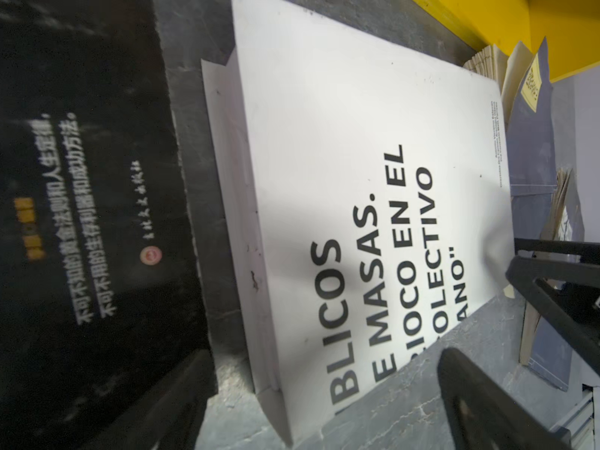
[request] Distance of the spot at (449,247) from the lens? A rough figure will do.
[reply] about 0.15 m
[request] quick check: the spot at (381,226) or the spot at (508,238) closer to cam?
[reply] the spot at (381,226)
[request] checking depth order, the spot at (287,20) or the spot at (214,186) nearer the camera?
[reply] the spot at (287,20)
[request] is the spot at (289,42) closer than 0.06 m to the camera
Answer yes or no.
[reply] no
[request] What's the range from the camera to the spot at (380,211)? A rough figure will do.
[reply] about 0.12 m
